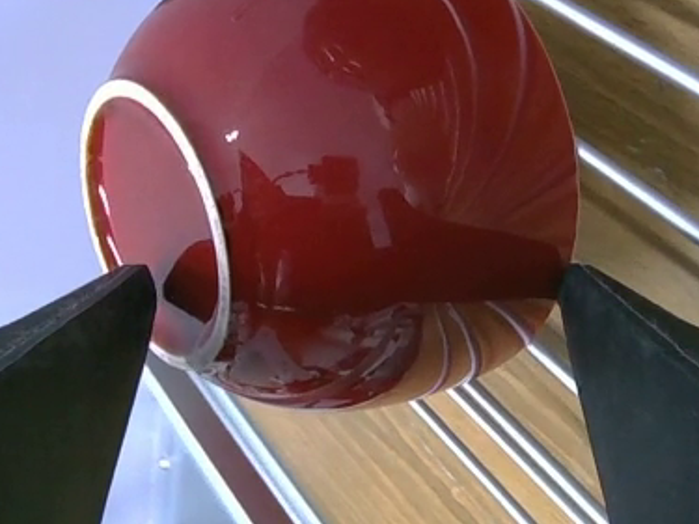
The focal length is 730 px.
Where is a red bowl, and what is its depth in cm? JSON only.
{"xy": [330, 155], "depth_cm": 12.1}
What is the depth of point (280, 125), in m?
0.122
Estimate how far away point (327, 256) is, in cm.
12.2
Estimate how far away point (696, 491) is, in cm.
8.8
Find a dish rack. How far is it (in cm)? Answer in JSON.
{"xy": [230, 455], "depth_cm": 20.0}
